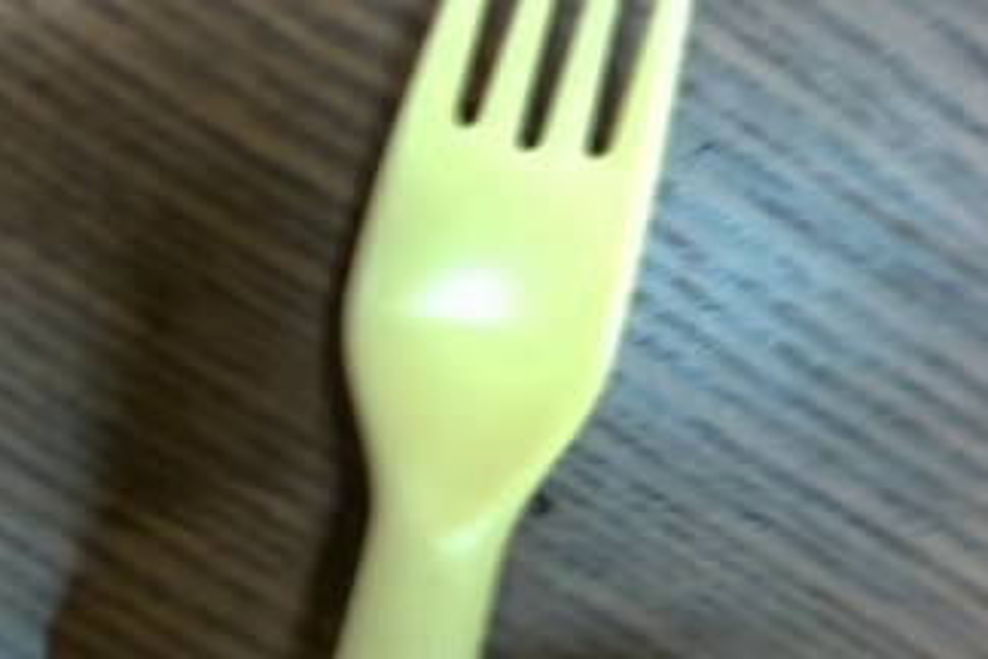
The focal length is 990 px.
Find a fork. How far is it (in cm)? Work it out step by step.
Location: (504, 230)
Opposite edges: (349, 364), (580, 421)
Size in pixels = sqrt((580 - 349)^2 + (421 - 364)^2) = 238 px
Physical size ≈ 2.2 cm
Distance = focal length * physical size / size in pixels = 990 * 2.2 / 238 = 9.2 cm
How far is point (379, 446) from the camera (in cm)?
9.2
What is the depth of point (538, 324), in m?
0.092
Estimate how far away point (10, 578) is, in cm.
9.9
